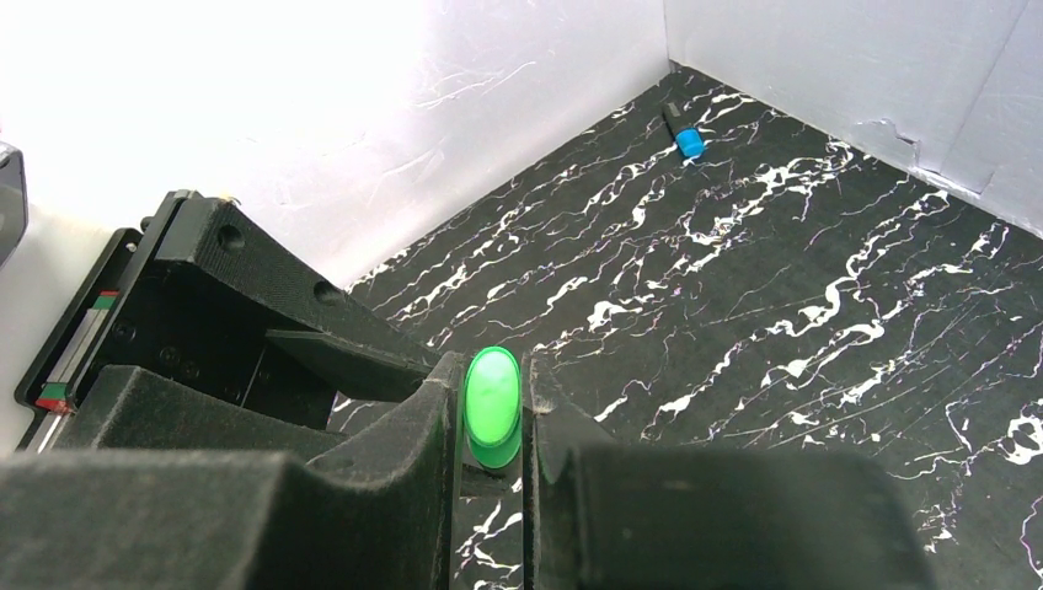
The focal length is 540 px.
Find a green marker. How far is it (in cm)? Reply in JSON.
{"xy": [493, 374], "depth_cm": 13.5}
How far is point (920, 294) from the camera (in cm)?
47.9
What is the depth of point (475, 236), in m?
0.68
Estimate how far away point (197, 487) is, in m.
0.03
